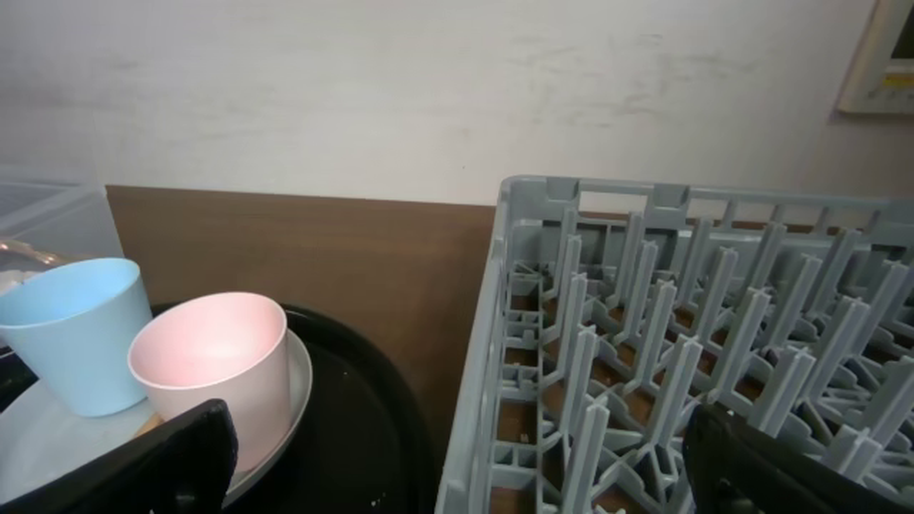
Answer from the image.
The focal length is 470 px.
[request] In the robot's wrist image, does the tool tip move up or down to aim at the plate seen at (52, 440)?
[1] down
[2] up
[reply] 1
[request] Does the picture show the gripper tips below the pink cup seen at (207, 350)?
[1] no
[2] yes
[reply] 2
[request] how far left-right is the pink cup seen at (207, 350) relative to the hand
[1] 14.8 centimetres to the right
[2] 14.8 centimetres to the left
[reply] 2
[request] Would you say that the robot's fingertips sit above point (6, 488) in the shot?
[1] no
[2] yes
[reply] 2
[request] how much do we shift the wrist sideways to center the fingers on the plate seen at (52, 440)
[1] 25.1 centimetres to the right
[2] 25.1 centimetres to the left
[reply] 2
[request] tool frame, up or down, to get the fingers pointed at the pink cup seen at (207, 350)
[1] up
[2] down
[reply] 2
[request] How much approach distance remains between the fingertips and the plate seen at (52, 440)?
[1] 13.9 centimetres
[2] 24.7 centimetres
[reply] 1
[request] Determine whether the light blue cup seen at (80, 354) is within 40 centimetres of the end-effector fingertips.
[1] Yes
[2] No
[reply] 1
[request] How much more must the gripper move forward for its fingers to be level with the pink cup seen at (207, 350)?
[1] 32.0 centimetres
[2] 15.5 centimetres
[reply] 2
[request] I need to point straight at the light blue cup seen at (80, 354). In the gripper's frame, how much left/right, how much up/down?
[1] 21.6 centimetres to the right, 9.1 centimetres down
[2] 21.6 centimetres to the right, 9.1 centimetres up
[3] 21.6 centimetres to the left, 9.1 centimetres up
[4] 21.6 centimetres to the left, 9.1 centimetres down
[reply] 4
